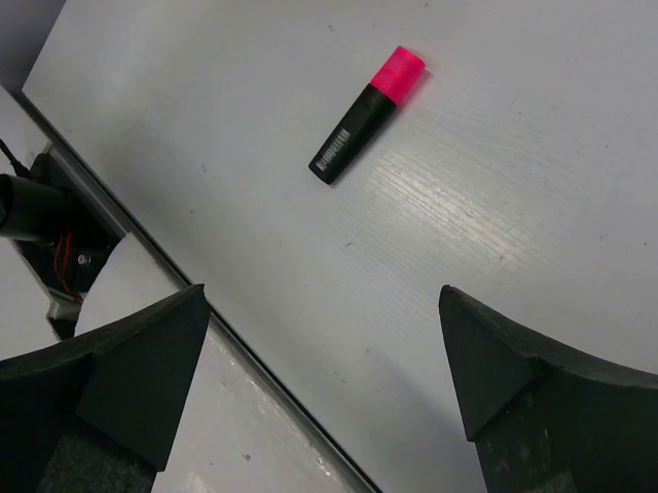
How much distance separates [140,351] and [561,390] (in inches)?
3.62

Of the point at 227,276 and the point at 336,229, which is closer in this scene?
the point at 336,229

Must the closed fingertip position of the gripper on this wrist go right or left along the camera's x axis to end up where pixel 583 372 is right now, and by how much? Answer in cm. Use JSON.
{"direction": "right", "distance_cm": 5.0}

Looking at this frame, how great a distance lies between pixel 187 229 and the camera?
0.36 meters

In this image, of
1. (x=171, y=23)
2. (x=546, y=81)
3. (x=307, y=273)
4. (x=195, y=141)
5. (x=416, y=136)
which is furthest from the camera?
(x=171, y=23)

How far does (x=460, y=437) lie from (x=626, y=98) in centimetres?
21.0

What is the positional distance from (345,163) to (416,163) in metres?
0.05

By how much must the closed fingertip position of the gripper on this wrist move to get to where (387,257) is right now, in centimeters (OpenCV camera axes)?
(3.8, -1.0, 11.9)

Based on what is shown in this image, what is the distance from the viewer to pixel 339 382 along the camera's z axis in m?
0.27

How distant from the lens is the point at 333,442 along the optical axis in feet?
0.88

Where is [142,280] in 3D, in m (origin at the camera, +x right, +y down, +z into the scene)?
(-0.179, 0.034, 0.368)

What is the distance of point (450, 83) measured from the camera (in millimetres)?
266

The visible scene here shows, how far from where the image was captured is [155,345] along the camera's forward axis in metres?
0.11

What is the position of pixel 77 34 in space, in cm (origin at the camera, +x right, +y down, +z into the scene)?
(-33.1, -26.6, 50.7)

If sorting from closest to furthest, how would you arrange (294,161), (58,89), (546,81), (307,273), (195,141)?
(546,81)
(307,273)
(294,161)
(195,141)
(58,89)

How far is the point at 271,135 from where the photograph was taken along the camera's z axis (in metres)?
0.33

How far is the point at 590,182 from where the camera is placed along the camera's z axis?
22.0cm

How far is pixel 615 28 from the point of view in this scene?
0.23 metres

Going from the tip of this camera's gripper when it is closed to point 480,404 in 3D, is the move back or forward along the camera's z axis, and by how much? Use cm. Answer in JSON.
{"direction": "back", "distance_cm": 4.3}

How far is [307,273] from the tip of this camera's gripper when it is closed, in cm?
14.6

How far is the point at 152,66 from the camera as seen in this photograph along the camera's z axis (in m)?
0.42

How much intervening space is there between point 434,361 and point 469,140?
5.48 inches

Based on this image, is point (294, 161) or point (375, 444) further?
point (294, 161)

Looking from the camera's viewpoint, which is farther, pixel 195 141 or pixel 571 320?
pixel 195 141

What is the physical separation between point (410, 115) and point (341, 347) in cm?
16.5

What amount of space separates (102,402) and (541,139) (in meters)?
0.24

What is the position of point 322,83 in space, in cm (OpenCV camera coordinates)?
(-1.2, -12.5, 31.5)
